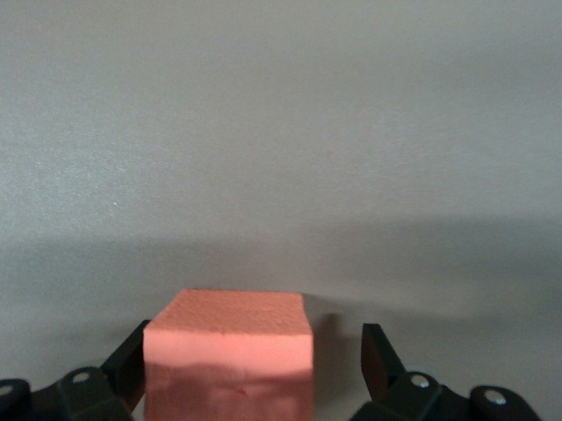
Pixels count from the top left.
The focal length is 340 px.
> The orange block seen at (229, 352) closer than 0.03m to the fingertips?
no
